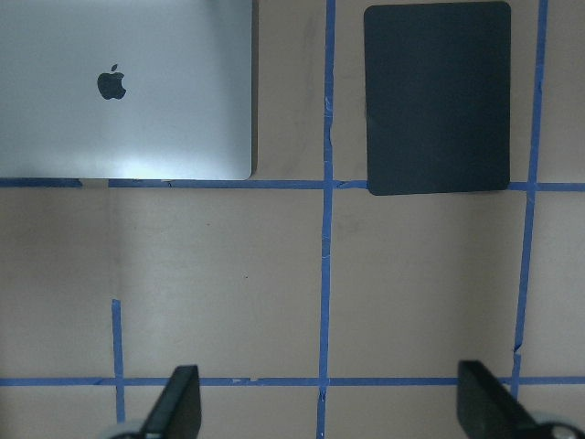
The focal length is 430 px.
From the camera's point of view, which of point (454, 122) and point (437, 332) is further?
point (437, 332)

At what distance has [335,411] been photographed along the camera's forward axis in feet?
1.729

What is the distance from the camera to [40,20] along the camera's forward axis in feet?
1.491

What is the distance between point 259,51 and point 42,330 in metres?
0.413

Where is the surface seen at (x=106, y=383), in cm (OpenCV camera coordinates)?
(-22.8, 19.9, 51.5)

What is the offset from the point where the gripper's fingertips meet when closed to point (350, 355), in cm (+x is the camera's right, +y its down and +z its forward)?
(5.7, 10.8, 35.8)

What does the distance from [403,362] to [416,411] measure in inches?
2.62

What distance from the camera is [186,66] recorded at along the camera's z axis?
0.465m

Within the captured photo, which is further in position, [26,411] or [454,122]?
[26,411]

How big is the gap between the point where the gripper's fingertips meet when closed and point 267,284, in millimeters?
348

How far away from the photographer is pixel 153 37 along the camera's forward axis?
46.0 cm

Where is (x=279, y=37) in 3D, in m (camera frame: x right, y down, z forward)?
(-0.017, -0.202, 0.470)

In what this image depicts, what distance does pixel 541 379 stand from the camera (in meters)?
0.529

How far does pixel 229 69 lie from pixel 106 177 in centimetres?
18.3

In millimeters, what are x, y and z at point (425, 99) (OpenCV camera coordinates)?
(148, -136, 480)

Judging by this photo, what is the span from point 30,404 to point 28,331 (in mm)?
94

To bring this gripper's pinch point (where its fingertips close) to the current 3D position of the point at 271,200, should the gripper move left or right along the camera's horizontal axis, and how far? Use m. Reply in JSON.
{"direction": "left", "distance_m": 0.039}

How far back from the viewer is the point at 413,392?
0.527 metres

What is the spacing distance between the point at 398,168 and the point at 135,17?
333 millimetres

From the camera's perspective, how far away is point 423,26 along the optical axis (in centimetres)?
47.2

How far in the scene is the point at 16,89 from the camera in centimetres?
46.3

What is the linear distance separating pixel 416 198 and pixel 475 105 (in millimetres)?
124

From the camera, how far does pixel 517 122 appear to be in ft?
1.599

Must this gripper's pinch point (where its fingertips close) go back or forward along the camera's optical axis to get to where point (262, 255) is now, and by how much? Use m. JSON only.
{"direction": "forward", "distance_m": 0.340}
